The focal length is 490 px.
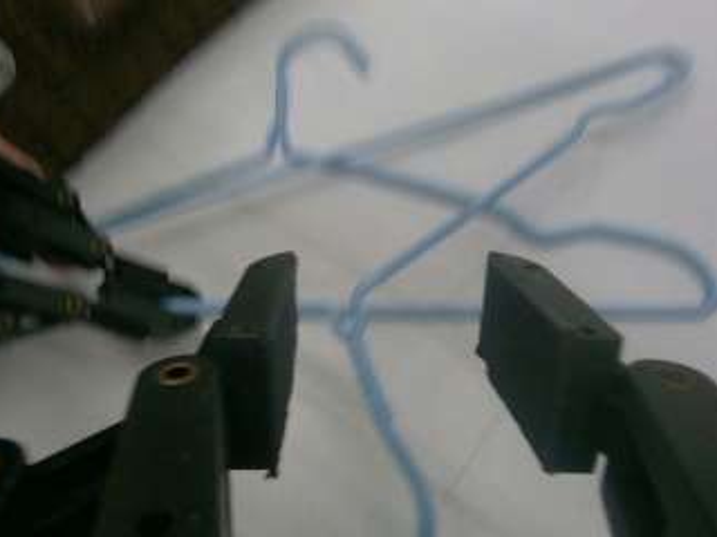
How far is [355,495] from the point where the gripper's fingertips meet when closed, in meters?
0.110

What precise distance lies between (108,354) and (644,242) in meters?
0.254

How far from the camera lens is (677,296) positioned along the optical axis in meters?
0.200

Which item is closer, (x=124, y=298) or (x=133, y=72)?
(x=124, y=298)

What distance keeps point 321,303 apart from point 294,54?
0.599 ft

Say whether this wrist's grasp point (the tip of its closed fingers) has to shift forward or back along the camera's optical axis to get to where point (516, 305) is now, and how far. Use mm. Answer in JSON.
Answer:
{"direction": "back", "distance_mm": 28}

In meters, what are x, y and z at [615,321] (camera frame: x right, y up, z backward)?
(0.104, -0.021, -0.200)

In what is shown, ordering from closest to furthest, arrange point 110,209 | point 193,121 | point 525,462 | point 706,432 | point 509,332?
1. point 706,432
2. point 509,332
3. point 525,462
4. point 110,209
5. point 193,121

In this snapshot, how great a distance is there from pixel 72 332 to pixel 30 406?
3.9 centimetres

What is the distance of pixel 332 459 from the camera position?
0.195 metres

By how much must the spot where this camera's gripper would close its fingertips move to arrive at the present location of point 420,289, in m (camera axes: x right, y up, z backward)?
(0.022, -0.003, -0.111)

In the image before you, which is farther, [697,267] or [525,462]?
[697,267]

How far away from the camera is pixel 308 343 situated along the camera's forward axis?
0.221 metres

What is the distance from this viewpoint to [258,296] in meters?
0.083

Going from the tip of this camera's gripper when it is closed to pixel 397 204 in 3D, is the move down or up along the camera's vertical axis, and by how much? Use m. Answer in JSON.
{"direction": "up", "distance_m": 0.039}

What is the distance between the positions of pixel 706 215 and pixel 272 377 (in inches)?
8.67

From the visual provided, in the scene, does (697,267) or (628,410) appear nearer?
(628,410)

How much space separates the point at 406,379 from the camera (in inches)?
8.06

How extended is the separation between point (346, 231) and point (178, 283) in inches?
3.34

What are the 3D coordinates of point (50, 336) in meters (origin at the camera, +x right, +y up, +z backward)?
(-0.161, -0.036, -0.249)

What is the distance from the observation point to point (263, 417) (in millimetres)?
73

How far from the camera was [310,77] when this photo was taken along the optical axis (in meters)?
0.306

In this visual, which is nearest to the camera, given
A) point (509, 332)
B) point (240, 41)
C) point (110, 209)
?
point (509, 332)

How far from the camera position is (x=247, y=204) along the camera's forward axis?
0.873 ft

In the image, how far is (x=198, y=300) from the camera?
8.30 inches

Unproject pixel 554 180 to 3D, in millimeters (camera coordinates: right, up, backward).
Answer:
(94, 43, -237)

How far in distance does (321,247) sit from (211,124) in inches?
4.86
